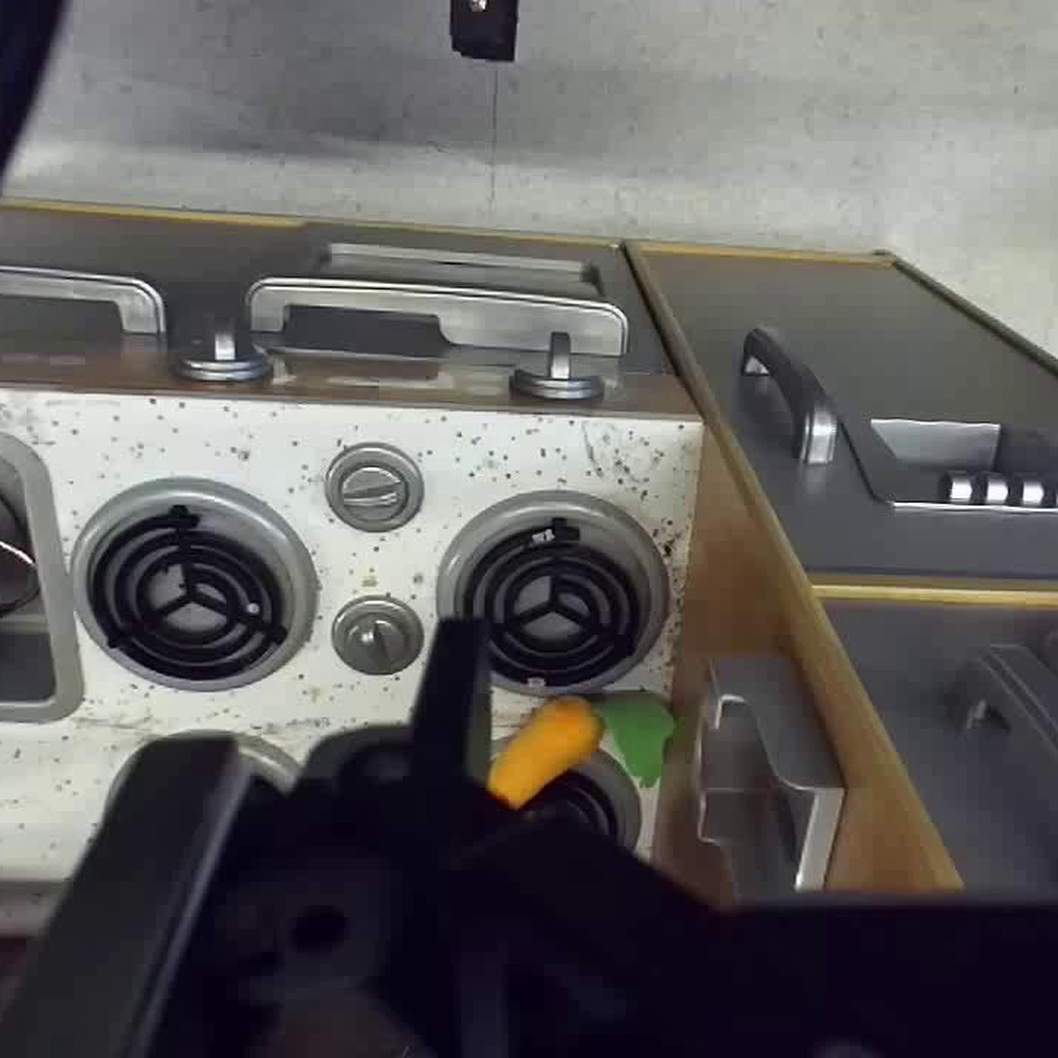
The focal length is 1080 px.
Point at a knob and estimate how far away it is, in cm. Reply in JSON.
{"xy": [375, 626], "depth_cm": 63.3}
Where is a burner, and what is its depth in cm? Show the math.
Location: (193, 567)
Edges: (78, 585), (312, 585)
Apparent size = 312 - 78 = 234 px
True size ≈ 12.8 cm
Distance = focal length · true size / apparent size = 1080 · 12.8 / 234 = 59.1 cm
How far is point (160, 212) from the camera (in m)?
0.91
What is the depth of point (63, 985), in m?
0.08
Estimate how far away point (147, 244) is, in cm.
78.8
